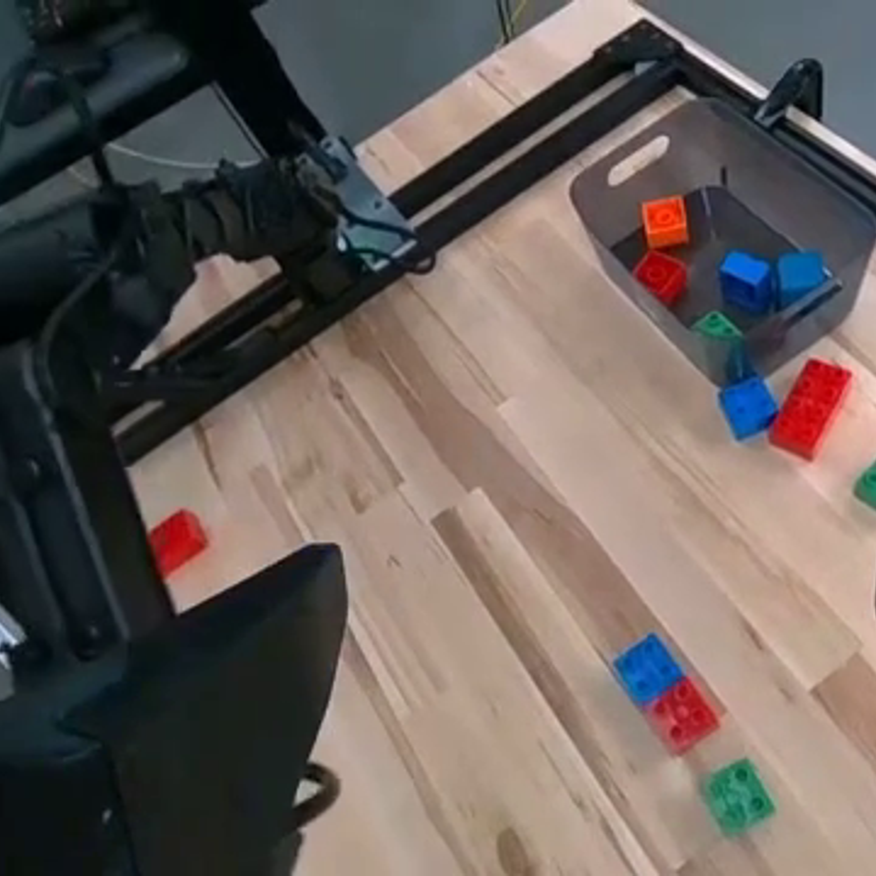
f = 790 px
how far ahead along the gripper direction is the blue block at (646, 667)
In millimetres, please. Leave out the unit. 303
distance left right from fingers to the blue block at (646, 667)? In millimetres, please. right by 50
How far from the tips of my gripper is the green block at (738, 799)? In millimetres, please. Leave out the unit. 380
